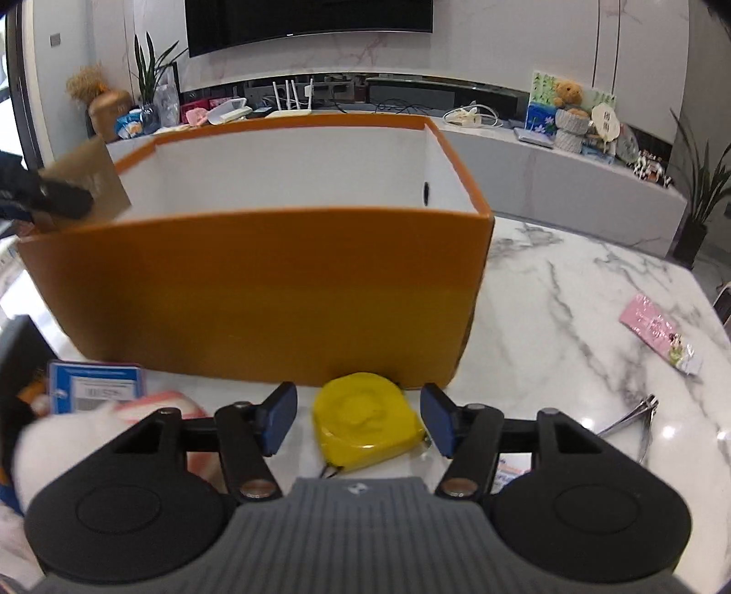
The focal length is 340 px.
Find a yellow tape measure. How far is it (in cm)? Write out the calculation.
Position in the image: (362, 424)
Edges: (314, 437), (408, 402)
Span in pixels = √((408 - 314)² + (437 - 402)²) = 100 px
Physical span ≈ 4.7 cm
Depth = focal length · physical span / span in pixels = 340 · 4.7 / 100 = 16.0 cm
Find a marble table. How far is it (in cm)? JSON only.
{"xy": [570, 329], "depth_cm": 23.6}
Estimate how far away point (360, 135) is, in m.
0.294
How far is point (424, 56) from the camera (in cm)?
113.2
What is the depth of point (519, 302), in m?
0.260
